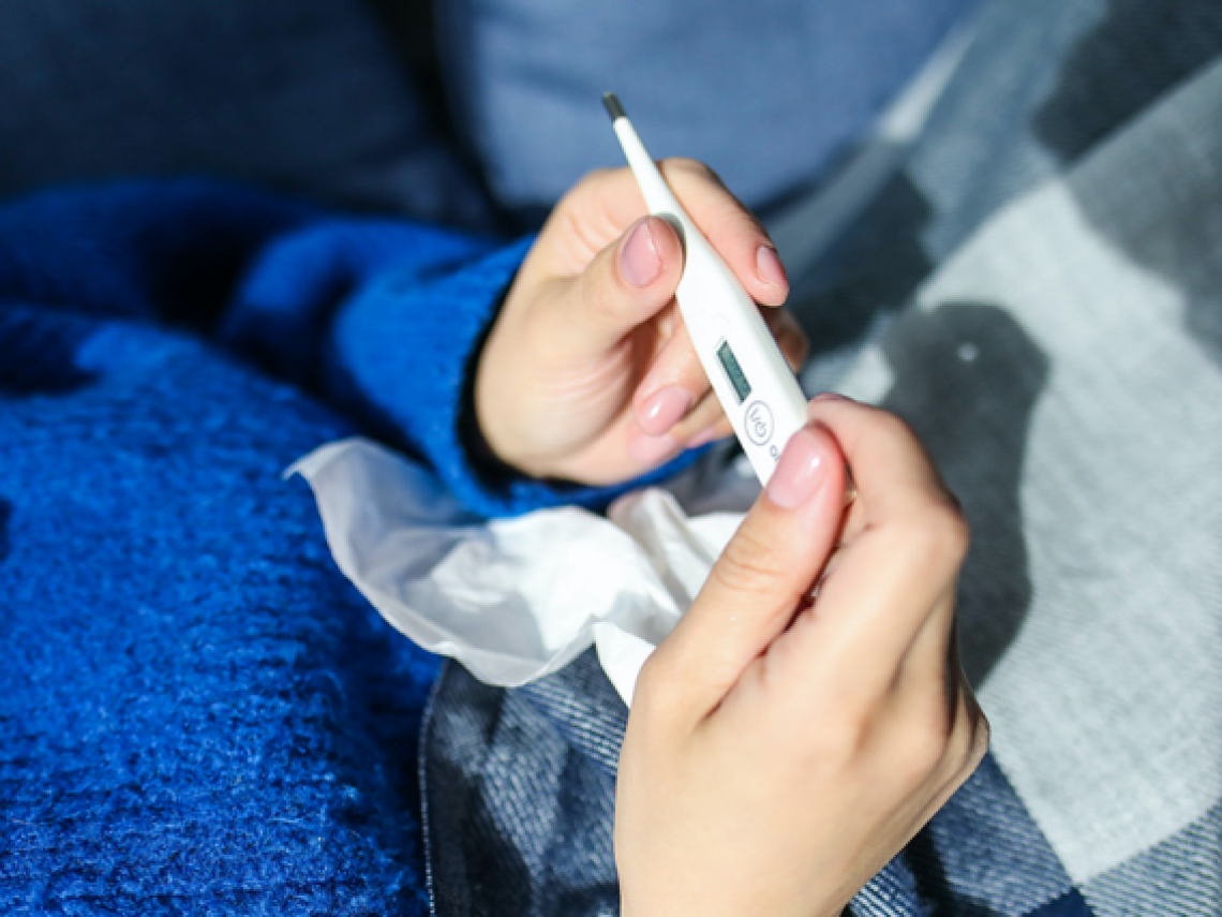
For my lab report, what is the width of the digital thermometer at (724,324)? approx. 18mm
Distance, the crumpled white tissue at (520,562) to the digital thermometer at (724,324)? approx. 118mm
